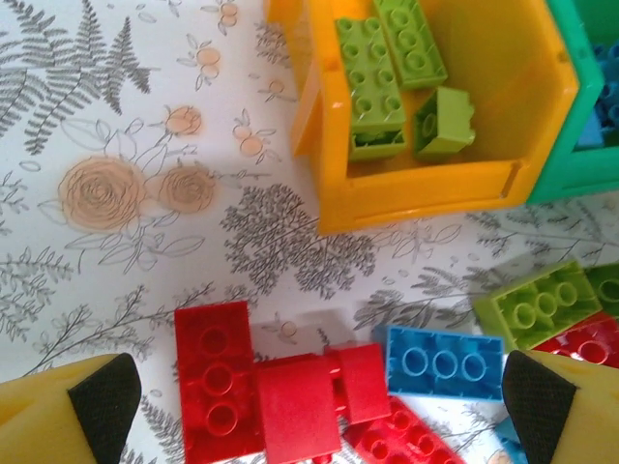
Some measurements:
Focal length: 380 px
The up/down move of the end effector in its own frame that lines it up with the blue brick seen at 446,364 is 6.9 cm down.
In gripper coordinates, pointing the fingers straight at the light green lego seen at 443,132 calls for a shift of 6.8 cm to the right and 3.2 cm up.
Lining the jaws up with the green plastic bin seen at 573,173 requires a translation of 14.1 cm to the right and 1.1 cm up.
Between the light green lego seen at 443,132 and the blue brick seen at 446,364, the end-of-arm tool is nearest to the blue brick.
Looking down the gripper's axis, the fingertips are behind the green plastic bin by 13.0 cm.
